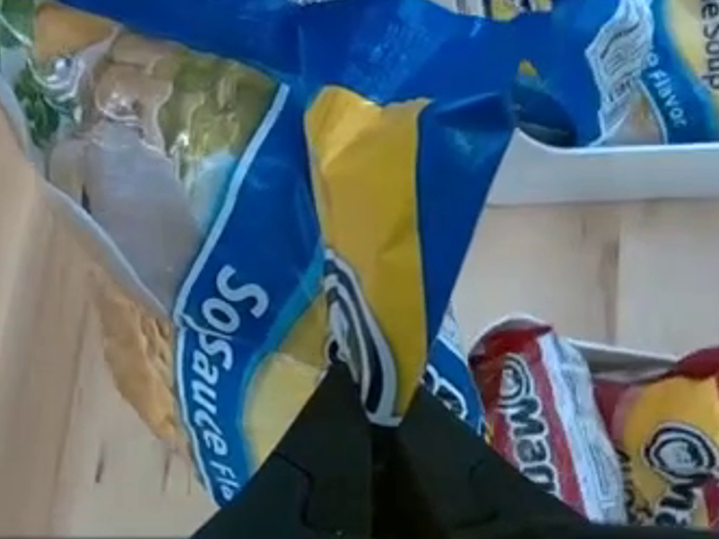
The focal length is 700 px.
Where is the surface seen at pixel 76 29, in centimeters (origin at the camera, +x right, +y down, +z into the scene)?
(-4.1, -3.5, 9.8)

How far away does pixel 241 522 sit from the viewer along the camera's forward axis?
2.36 inches

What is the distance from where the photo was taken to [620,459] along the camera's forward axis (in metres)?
0.233

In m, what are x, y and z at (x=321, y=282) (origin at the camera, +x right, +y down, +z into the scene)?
(-0.006, 0.002, 0.100)

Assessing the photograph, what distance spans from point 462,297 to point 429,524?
252mm

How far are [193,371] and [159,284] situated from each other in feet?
0.052

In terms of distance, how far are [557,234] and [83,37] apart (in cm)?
26.6

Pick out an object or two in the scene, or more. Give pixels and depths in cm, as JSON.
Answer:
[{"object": "blue noodle packet", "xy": [234, 211], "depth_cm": 9.9}]

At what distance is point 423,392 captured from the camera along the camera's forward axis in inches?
3.65

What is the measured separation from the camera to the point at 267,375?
0.108 m

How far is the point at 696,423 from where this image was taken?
221 mm

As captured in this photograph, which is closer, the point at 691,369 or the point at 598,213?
the point at 691,369

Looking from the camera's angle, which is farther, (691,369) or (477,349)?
(691,369)

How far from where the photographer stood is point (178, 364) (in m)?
0.111

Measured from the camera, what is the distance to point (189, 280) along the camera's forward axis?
10.4 cm

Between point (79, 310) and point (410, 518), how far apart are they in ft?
0.801

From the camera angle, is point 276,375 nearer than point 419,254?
No

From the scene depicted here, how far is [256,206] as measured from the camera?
9.8cm
